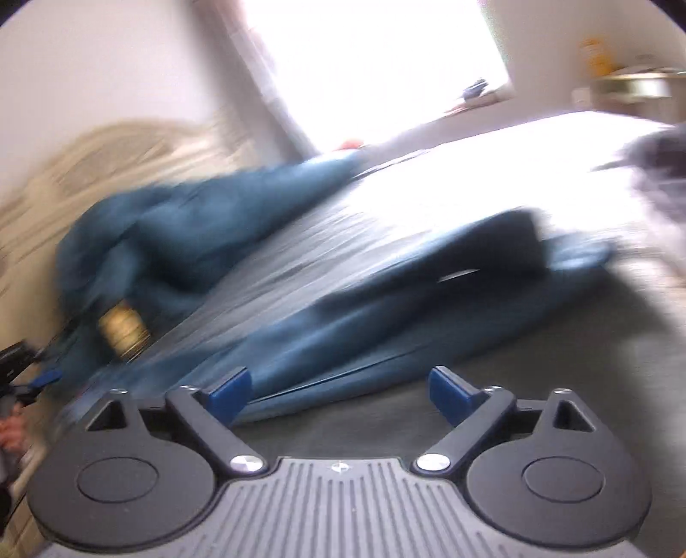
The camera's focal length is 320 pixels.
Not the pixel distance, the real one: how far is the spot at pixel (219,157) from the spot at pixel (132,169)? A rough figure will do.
Going straight from the spot at pixel (219,157) to the spot at pixel (132,169) covers 0.6 meters.
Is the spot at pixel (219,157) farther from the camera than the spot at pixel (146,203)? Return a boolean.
True
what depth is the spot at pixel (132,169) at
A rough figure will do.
The spot at pixel (132,169) has a depth from the camera of 1.1 meters.
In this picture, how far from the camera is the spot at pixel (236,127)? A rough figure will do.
In this image, the depth of the spot at pixel (236,127) is roughly 1.8 meters.
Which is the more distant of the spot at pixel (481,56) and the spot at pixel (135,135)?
In terms of distance to the camera, between the spot at pixel (481,56) and the spot at pixel (135,135) the larger belongs to the spot at pixel (481,56).
